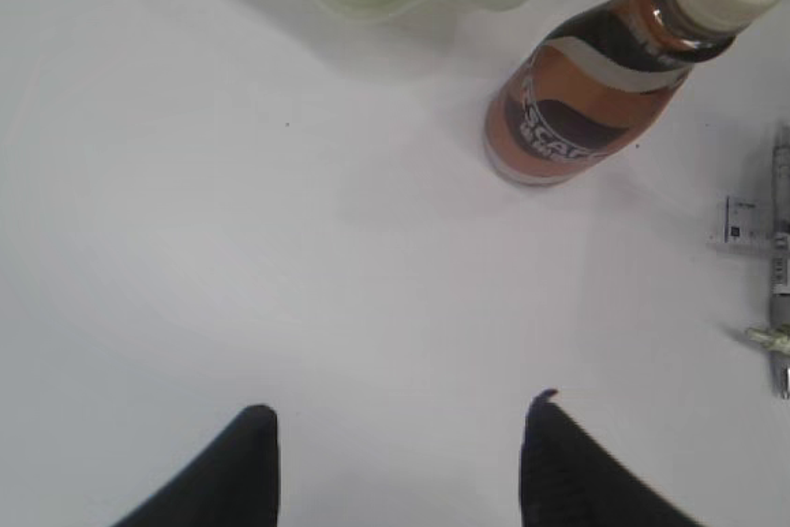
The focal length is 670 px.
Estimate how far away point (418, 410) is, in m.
0.32
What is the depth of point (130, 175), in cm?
31.0
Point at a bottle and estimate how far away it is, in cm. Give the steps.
Position in the image: (609, 71)
Edge pixels: (587, 11), (670, 96)
Size in the image = sqrt((670 - 587)**2 + (96 - 11)**2) = 119 px
Real size ~ 4.4 cm
Distance = focal length * real size / size in the image = 670 * 4.4 / 119 = 24.8 cm
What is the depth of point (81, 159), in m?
0.31
